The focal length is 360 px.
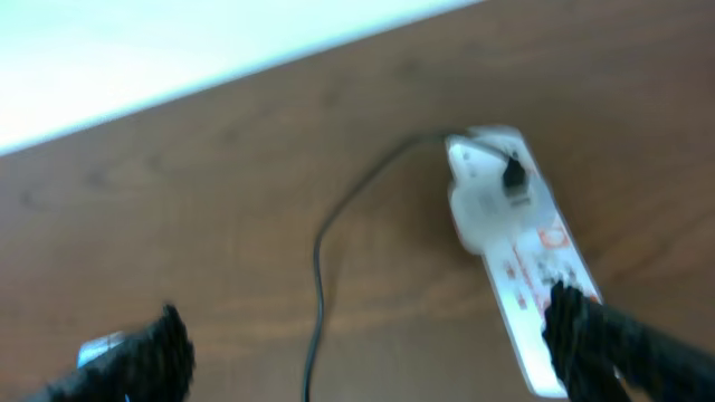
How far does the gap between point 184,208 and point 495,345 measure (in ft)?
1.122

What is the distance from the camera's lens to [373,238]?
1.093 feet

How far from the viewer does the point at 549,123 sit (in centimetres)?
34.1

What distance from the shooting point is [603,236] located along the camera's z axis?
0.936ft

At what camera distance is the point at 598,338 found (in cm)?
7.1

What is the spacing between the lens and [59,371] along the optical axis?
353 millimetres

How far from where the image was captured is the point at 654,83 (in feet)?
1.093

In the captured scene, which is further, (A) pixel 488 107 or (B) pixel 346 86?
(B) pixel 346 86

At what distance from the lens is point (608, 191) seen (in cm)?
30.0

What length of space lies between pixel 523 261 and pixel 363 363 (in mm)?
146

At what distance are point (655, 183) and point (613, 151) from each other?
41 millimetres

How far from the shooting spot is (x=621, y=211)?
290 mm

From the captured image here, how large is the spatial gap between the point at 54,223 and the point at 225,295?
282 millimetres

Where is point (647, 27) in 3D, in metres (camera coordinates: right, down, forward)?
(0.295, -0.173, 0.362)

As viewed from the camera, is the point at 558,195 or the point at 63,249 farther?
the point at 63,249

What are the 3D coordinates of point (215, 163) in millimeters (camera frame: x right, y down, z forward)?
(-164, -42, 427)

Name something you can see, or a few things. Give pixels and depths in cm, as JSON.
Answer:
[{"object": "narrow white power strip", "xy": [514, 257], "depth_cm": 27.0}, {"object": "socket", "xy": [525, 278], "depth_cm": 26.2}]

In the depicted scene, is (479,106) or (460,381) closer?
(460,381)
